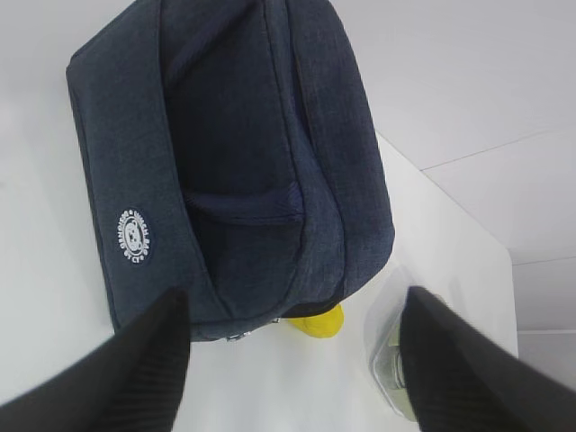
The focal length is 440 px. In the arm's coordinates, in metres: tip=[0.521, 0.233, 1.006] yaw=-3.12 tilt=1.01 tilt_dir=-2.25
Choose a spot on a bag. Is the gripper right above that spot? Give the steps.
Bag: at (235, 162)
Where the gripper would land: (12, 336)
Gap right in the picture ≈ 0.043 m
Gap up in the picture ≈ 0.085 m
Picture right, in the arm's axes = (cos(yaw), sin(yaw)) = (cos(-3.12), sin(-3.12)) = (-1.000, -0.022)
Picture up, in the arm's axes = (-sin(yaw), cos(yaw)) = (0.022, -1.000)
Move = gap right × picture right + gap up × picture up = 0.043 × (-1.000, -0.022) + 0.085 × (0.022, -1.000) = (-0.041, -0.086) m
New position = tip + move = (0.521, 0.233) + (-0.041, -0.086) = (0.480, 0.147) m
Length of the move = √((-0.041)² + (-0.086)²) = 0.095 m
Lined up (within 0.02 m)? 0.095 ≥ 0.02, so no
